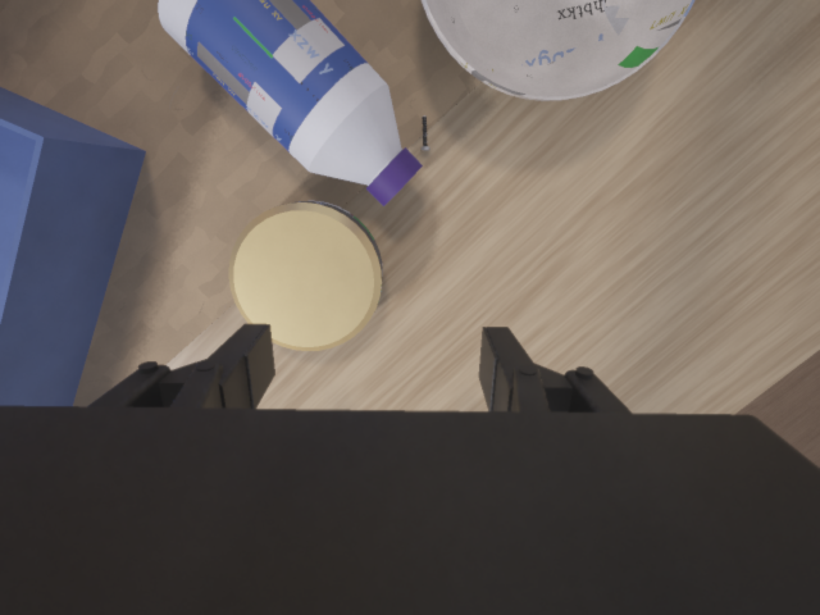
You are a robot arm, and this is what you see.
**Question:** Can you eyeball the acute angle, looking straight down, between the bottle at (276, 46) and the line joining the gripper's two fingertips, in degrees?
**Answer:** 44

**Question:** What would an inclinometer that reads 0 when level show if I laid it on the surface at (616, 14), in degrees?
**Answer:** 50

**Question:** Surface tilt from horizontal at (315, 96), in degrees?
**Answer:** 1

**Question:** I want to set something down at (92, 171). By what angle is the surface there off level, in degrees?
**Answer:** 90

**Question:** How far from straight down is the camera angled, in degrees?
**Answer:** 15

